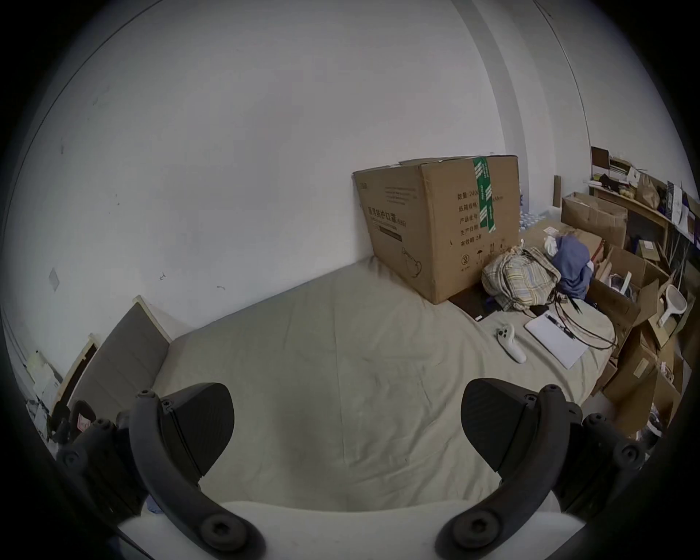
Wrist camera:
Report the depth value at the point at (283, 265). 117cm or so.
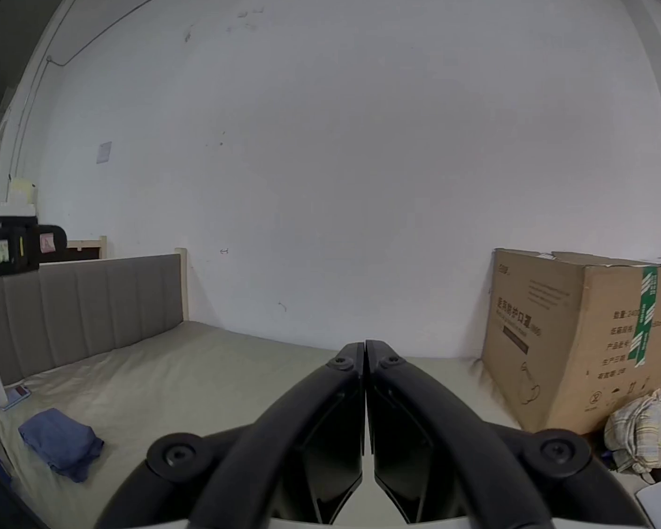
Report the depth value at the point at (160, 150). 139cm or so.
